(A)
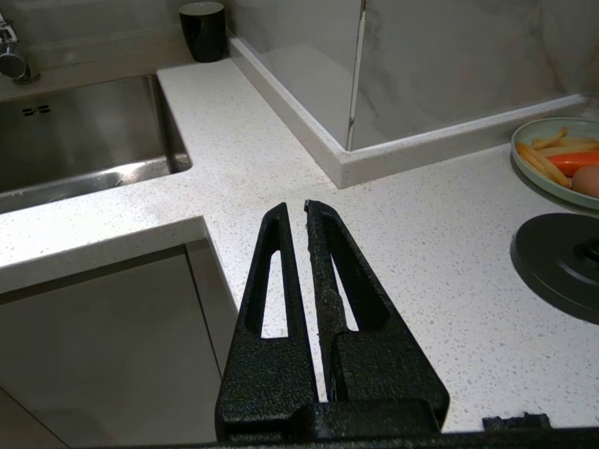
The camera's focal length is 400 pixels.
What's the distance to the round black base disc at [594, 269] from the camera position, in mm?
414

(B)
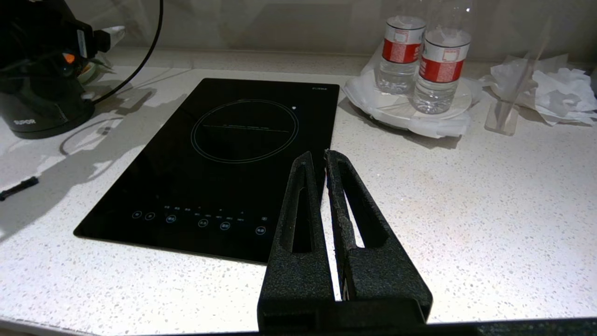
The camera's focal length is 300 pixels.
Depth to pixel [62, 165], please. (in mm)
491

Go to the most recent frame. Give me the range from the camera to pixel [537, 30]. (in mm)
585

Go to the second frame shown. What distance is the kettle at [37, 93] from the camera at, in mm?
496

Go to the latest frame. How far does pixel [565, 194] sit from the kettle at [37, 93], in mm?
821

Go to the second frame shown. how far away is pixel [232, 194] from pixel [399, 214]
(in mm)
229

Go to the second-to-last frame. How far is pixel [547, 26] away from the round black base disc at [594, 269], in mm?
300

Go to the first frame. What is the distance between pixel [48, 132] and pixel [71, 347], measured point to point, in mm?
483

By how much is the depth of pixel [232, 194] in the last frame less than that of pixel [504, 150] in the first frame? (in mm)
155

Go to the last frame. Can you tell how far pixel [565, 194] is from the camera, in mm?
413

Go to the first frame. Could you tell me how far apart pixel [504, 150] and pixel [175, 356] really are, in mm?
598

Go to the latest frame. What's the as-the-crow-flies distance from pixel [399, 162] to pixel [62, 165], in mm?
543

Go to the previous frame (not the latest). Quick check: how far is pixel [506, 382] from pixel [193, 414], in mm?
688

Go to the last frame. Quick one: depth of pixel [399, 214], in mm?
396

